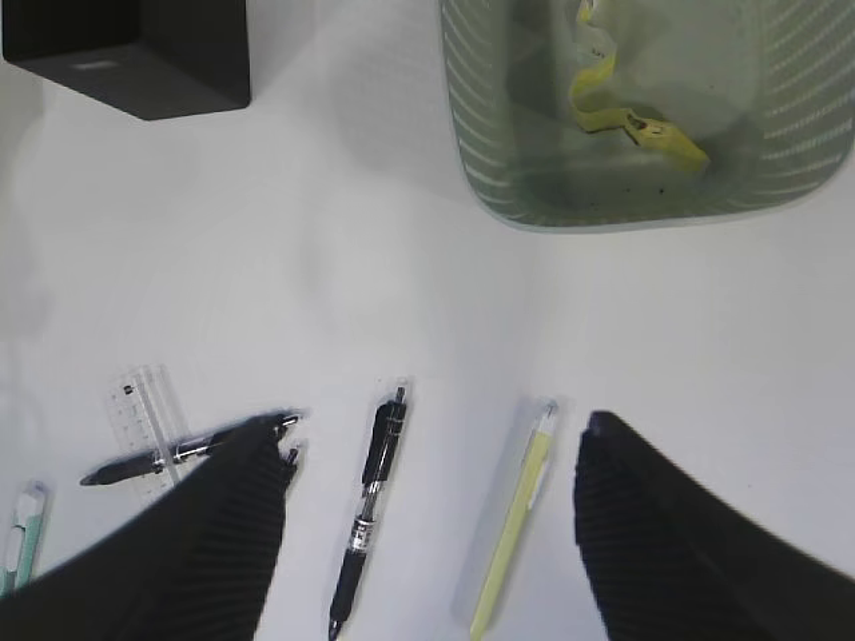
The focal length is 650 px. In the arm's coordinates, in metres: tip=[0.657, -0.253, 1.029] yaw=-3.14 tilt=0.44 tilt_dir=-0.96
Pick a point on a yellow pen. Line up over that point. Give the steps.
Yellow pen: at (536, 464)
Where the gripper would land: (529, 310)
Offset right in the image ≈ 0.005 m
Offset up in the image ≈ -0.077 m
Image right, in the arm's axes = (cos(yaw), sin(yaw)) = (cos(-3.14), sin(-3.14)) = (-1.000, -0.002)
Image up, in the arm's axes = (-sin(yaw), cos(yaw)) = (0.002, -1.000)
Move = offset right · image right + offset up · image up = 0.005 · (-1.000, -0.002) + (-0.077) · (0.002, -1.000) = (-0.005, 0.077) m
Target = tip + move = (0.657, -0.253) + (-0.005, 0.077) = (0.652, -0.176) m
Length of the move = √((-0.005)² + 0.077²) = 0.077 m
Lined up before the move (within 0.02 m)? 0.077 ≥ 0.02, so no
